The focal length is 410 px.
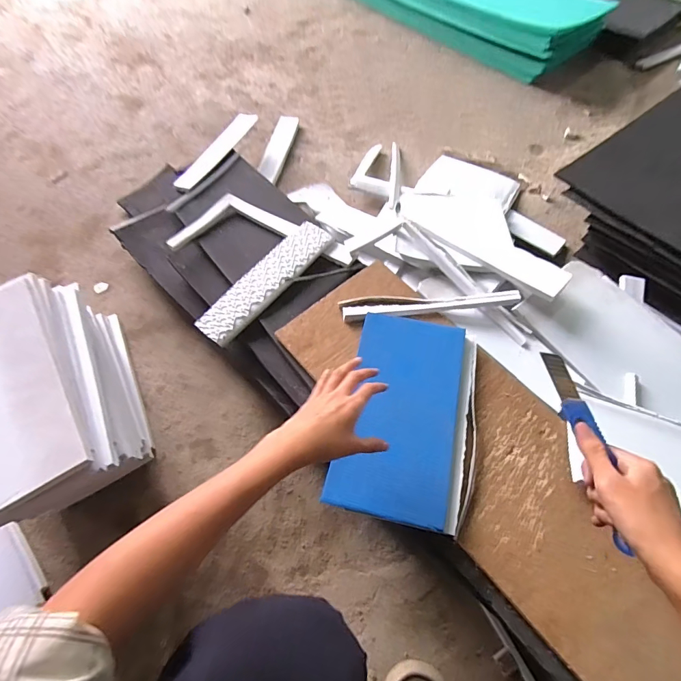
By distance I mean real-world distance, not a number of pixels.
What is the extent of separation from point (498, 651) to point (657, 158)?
0.877 meters

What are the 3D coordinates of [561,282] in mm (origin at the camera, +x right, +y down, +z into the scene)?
(358, -94, 670)

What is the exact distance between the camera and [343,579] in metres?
0.582

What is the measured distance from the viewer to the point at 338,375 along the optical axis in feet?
1.547

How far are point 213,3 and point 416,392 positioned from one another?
162.7cm

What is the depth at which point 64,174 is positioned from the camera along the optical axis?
1025mm

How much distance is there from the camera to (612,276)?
751 millimetres

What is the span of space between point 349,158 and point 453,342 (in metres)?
0.640

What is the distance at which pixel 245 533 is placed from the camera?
24.28 inches

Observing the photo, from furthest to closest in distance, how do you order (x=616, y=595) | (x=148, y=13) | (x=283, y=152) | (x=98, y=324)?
1. (x=148, y=13)
2. (x=283, y=152)
3. (x=98, y=324)
4. (x=616, y=595)

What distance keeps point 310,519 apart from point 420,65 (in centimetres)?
126.0

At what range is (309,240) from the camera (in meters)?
0.754

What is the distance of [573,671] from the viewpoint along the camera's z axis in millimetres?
441

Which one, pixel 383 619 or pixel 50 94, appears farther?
pixel 50 94

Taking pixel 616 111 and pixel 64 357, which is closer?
pixel 64 357

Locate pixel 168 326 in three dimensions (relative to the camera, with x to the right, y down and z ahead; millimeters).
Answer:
(-325, -26, 780)

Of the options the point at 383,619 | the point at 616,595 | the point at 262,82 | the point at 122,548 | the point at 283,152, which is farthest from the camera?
the point at 262,82

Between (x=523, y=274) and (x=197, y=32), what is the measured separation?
1.353 meters

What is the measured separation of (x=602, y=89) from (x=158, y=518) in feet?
4.670

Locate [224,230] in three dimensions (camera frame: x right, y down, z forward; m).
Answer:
(-0.227, -0.215, 0.807)

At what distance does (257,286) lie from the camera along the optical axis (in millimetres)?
704

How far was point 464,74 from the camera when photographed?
118.3 centimetres

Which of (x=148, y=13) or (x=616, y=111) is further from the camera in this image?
(x=148, y=13)
